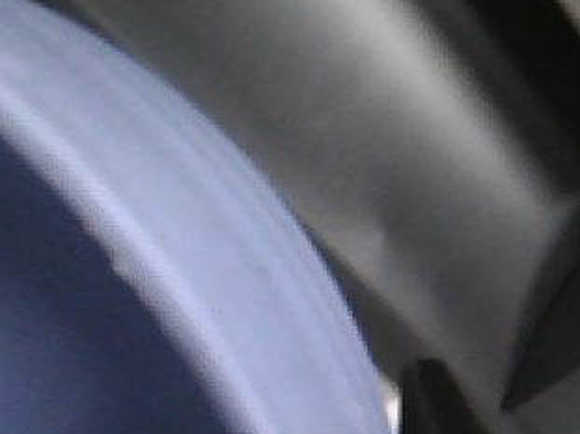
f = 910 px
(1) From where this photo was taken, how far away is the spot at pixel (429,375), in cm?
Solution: 11.0
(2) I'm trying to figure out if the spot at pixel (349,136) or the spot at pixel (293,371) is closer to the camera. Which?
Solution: spot at pixel (293,371)
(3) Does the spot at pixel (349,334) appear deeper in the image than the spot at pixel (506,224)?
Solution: no
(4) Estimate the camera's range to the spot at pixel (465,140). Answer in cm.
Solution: 35.2
